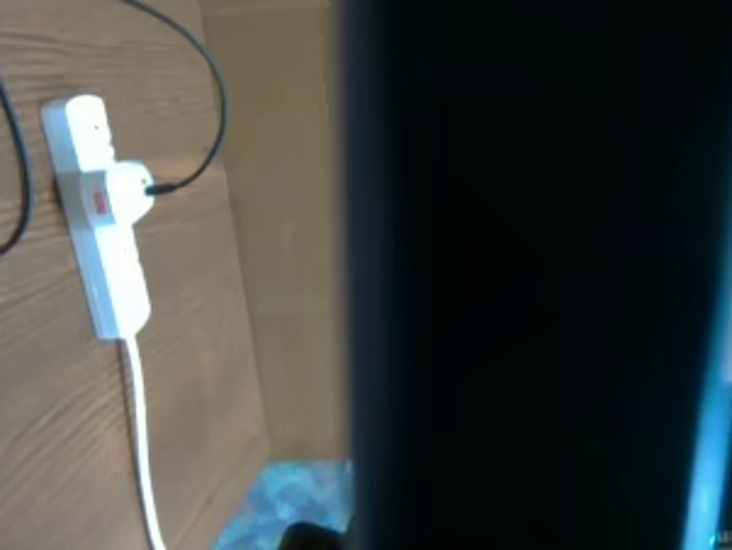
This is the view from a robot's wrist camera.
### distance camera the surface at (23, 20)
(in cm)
63.8 centimetres

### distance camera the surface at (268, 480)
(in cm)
112.8 centimetres

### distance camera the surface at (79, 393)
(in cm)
67.9 centimetres

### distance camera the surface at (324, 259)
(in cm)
104.5 centimetres

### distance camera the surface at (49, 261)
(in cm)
65.1 centimetres

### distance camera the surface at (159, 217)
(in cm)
83.9 centimetres

